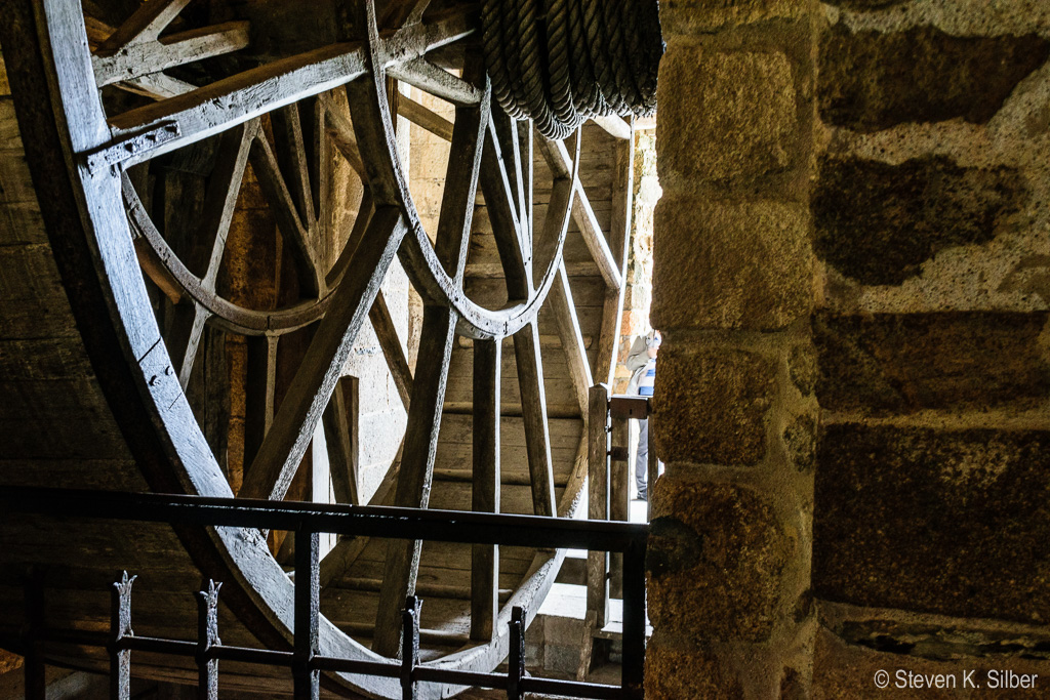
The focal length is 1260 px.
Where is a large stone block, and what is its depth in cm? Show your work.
Pixel: (907, 213)
Opposite edges: (815, 225), (1026, 192)
Span in pixels = √((1026 - 815)² + (225 - 192)²) = 214 px
Real span ≈ 53.9 cm
Distance from the camera = focal length × real span / span in pixels = 1260 × 53.9 / 214 = 317.4 cm
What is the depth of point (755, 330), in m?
3.243
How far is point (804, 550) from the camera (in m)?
3.227
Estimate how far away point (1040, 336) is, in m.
3.094
